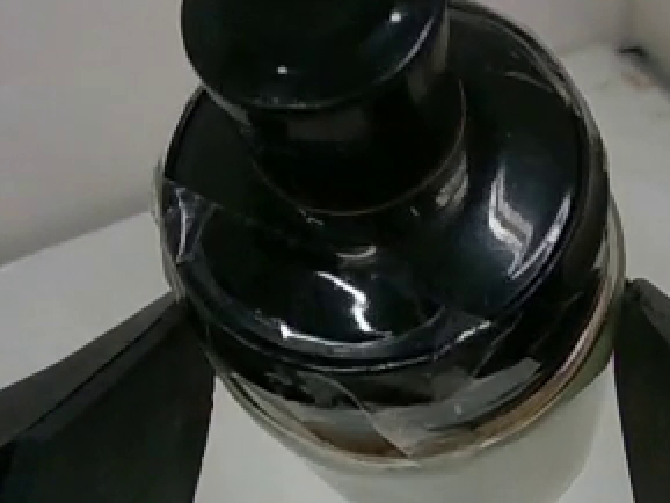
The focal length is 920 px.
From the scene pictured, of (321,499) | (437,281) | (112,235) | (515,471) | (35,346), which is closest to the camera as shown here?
(437,281)

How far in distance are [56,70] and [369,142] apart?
1.684 ft

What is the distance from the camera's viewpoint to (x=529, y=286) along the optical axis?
103 millimetres

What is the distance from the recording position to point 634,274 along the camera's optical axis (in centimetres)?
54.0

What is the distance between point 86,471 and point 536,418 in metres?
0.059

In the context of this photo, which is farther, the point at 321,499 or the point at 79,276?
the point at 79,276

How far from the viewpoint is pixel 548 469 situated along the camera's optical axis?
151 millimetres

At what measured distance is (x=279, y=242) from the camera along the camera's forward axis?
111 millimetres

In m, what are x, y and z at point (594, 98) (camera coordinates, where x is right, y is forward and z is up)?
(0.194, 0.662, 0.114)

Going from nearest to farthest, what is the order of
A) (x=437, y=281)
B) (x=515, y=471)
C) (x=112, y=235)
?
(x=437, y=281) → (x=515, y=471) → (x=112, y=235)

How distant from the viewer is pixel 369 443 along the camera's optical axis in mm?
119

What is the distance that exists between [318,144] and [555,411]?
0.200 feet

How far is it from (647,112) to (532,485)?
544 mm

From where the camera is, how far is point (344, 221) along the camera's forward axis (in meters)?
0.102

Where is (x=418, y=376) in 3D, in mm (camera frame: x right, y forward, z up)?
(10, 107, -14)

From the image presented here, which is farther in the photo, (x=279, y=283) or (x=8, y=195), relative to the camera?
(x=8, y=195)

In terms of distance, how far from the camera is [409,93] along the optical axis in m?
0.085

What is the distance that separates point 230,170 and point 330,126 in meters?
0.031

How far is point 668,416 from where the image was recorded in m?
0.109

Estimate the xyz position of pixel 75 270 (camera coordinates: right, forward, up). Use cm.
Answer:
(-16.5, 61.6, -1.1)

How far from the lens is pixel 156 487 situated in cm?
12.0

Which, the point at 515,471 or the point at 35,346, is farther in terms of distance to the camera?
the point at 35,346
